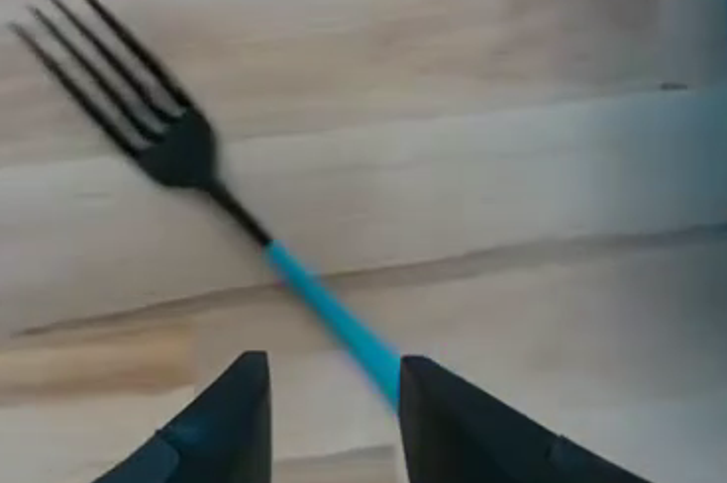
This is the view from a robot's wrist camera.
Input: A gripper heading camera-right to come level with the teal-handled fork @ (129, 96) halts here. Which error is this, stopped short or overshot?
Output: overshot
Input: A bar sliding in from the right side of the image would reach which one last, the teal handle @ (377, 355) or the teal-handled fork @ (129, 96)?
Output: the teal-handled fork
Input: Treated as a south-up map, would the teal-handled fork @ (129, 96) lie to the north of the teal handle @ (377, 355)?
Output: no
